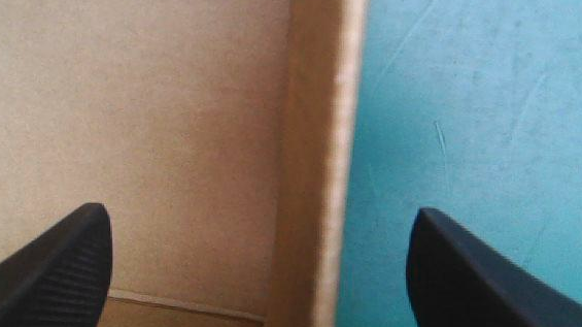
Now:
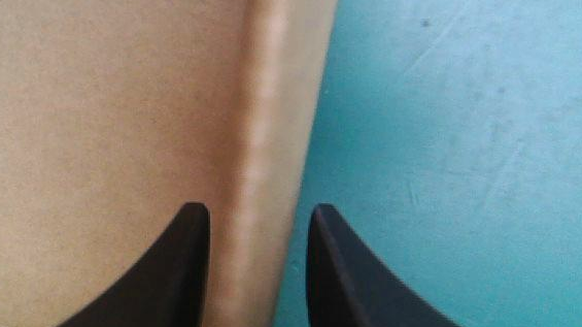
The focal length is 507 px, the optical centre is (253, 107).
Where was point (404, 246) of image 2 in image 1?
[433, 185]
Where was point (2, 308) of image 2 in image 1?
hidden
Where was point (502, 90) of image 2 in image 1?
[517, 23]
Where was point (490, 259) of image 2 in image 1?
[519, 192]
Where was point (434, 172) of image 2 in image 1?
[458, 109]
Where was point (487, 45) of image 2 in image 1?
out of view
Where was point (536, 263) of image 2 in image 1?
[563, 193]
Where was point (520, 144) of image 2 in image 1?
[539, 75]
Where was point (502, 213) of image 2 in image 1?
[526, 144]
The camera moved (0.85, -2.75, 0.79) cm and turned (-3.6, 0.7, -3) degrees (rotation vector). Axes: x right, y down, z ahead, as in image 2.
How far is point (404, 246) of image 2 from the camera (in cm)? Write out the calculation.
Same point in image 1: (433, 185)
Lens distortion: small
With the camera's turn undone = (433, 185) rotated by (3.6, -0.7, 3) degrees = (421, 161)
Parallax in y = 161 − 246 = -85 px
Pixels from centre = 161 − 107 = 54 px
Depth = (focal length × move down − pixels from centre × move ahead) ÷ parallax = (507 × (-2.75) − 54 × 0.79) ÷ (-85) = (-1394.25 − 42.66) ÷ (-85) = -1436.91 ÷ (-85) = 16.9 cm
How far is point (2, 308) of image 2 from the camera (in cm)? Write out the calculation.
Same point in image 1: hidden, so can't triangulate
Depth by eye ≈ 18.1 cm
